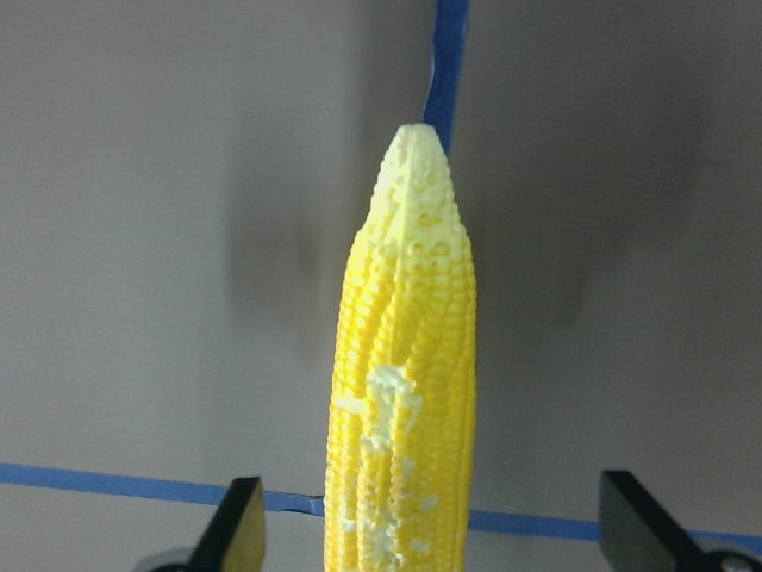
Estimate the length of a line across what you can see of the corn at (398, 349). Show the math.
Physical size ≈ 4.4 cm
Edge pixels: (336, 345), (474, 354)
Apparent size = √((474 − 336)² + (354 − 345)²) = 138 px
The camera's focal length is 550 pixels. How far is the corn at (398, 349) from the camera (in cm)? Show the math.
Distance = focal length × physical size / apparent size = 550 × 4.4 / 138 = 17.5 cm
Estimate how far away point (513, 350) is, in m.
0.21
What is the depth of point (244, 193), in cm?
19.4
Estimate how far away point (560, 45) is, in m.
0.18
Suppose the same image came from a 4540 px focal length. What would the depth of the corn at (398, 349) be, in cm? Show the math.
Distance = focal length × physical size / apparent size = 4540 × 4.4 / 138 = 144.8 cm
